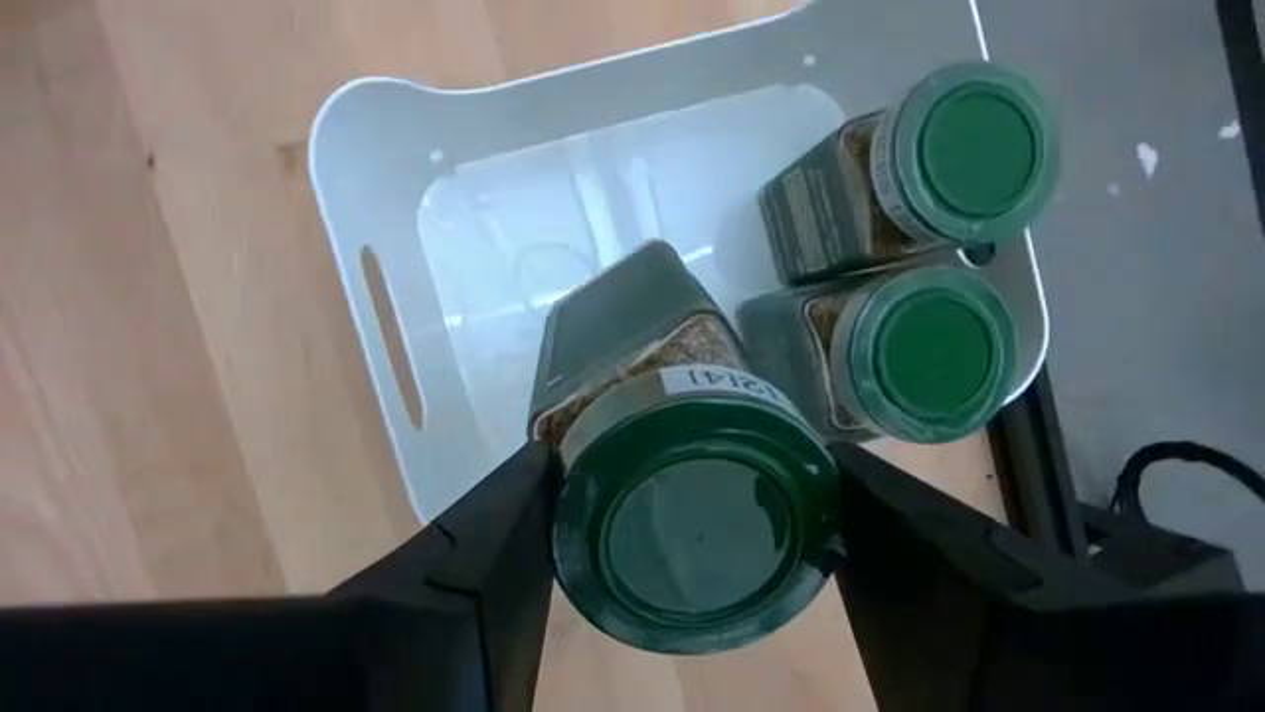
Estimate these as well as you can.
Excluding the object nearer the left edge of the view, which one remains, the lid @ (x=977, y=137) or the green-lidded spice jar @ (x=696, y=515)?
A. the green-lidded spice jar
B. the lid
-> B
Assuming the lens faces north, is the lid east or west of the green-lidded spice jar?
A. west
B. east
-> B
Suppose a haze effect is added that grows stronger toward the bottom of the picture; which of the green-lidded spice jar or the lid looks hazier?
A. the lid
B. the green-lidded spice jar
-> B
